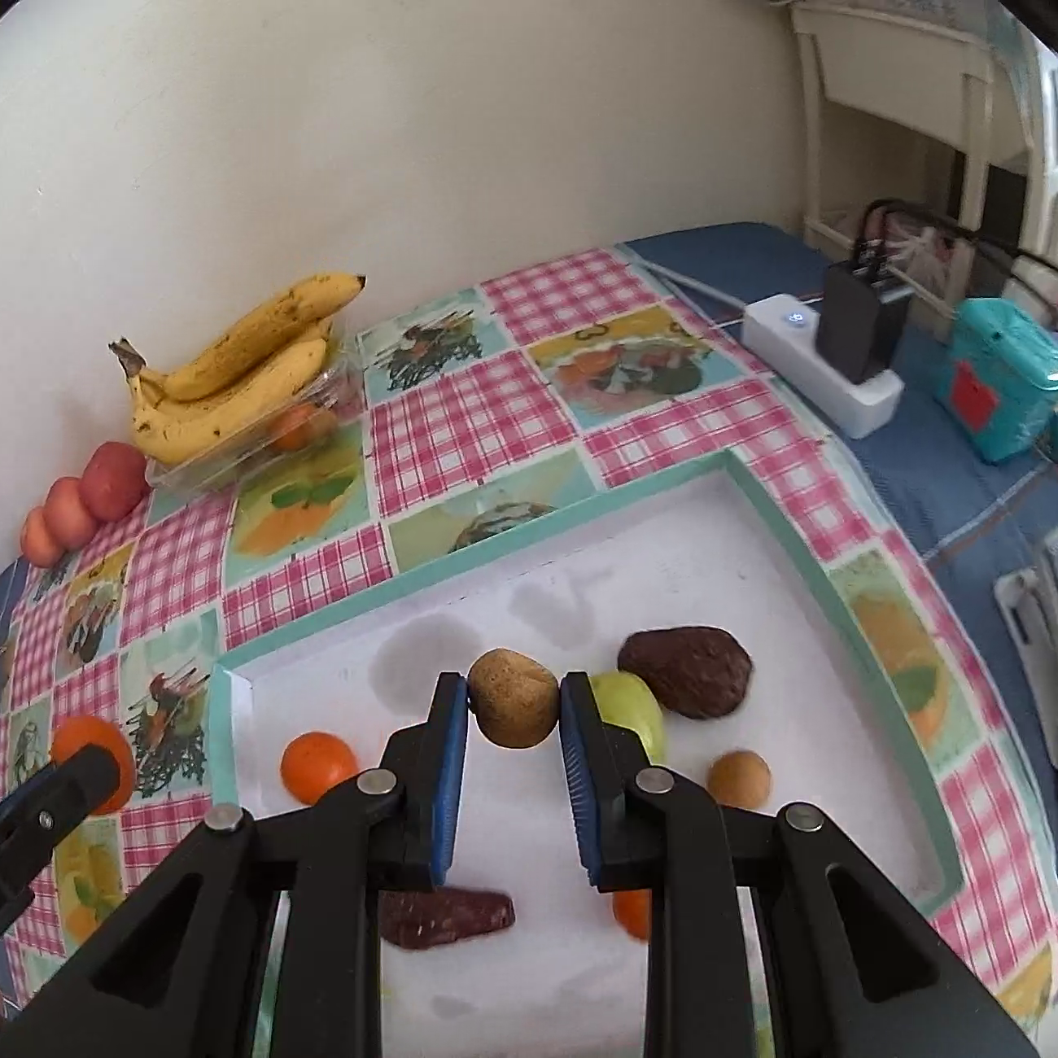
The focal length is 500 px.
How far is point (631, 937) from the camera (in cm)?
14.9
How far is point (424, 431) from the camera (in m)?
0.313
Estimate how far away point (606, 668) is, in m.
0.210
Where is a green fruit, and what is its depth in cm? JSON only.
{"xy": [624, 703], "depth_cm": 16.6}
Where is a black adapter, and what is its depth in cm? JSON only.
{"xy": [864, 303], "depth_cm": 18.3}
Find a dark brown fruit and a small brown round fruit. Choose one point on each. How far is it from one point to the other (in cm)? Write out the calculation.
Dark brown fruit: at (697, 674), depth: about 17.0 cm
Small brown round fruit: at (516, 692), depth: about 11.6 cm
Offset in the image plane: about 6.8 cm
Depth offset = 17.0 - 11.6 = 5.4 cm
Straight-line distance = sqrt(offset in the image plane^2 + depth offset^2) = sqrt(6.8^2 + 5.4^2) = 8.7 cm
